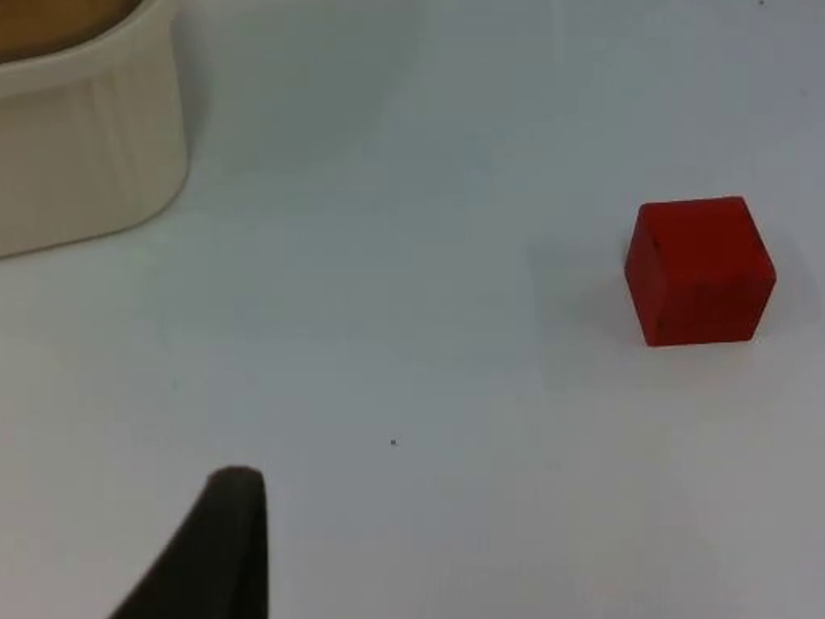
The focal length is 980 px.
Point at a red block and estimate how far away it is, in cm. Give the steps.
Position in the image: (700, 270)
Edges: (626, 277), (772, 266)
Span in pixels = sqrt((772 - 626)^2 + (277 - 266)^2) = 146 px
True span: about 7.1 cm
Depth = focal length * true span / span in pixels = 980 * 7.1 / 146 = 47.7 cm
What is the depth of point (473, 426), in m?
0.460
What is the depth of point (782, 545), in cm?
41.0
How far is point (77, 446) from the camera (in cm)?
47.0
